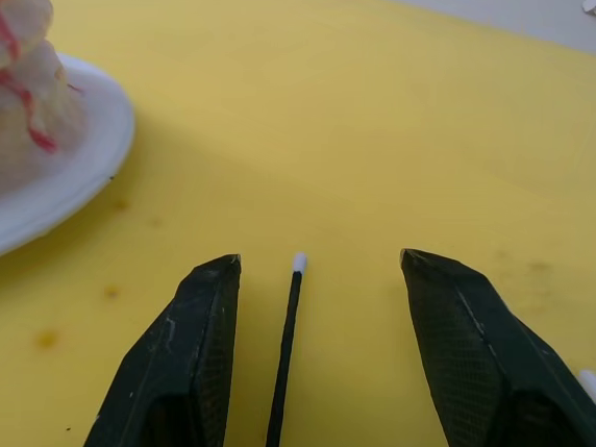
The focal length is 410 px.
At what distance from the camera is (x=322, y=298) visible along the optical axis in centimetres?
11.4

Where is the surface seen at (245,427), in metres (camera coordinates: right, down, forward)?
(-0.011, 0.044, 0.088)

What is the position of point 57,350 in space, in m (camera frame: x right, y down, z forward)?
(-0.058, 0.031, 0.096)

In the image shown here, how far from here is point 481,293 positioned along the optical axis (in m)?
0.074

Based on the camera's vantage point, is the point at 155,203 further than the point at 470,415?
Yes

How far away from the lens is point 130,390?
60mm

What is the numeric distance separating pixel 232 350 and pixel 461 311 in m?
0.051

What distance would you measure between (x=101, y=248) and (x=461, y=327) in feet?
0.324

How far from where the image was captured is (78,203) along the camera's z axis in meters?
0.114

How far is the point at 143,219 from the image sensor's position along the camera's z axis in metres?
0.128

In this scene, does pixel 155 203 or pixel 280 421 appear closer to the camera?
pixel 280 421

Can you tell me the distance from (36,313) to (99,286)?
0.052 feet

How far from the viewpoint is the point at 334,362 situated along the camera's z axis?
10.1 cm

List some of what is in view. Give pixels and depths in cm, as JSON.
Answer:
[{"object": "short dark white-tipped match", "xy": [284, 362], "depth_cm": 10.0}]

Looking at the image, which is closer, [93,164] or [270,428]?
[270,428]

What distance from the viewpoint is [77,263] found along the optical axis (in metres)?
0.114

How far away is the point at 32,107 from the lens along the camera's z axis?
0.110 metres

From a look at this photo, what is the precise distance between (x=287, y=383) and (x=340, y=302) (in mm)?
28
